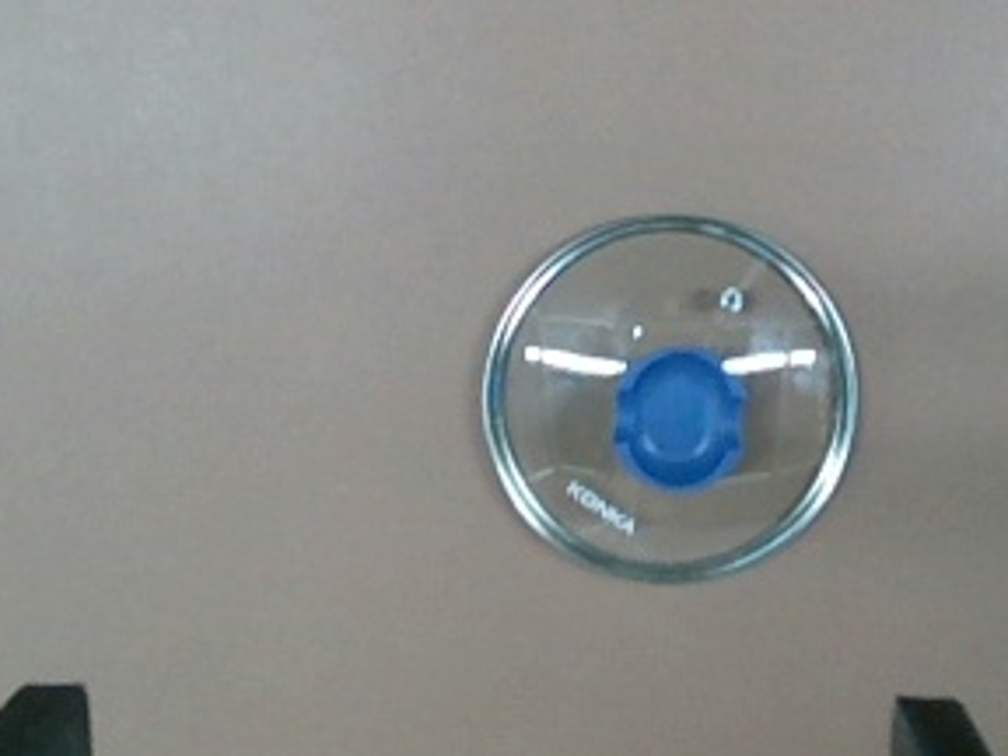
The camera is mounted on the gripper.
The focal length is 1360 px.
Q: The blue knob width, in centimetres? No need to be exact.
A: 5 cm
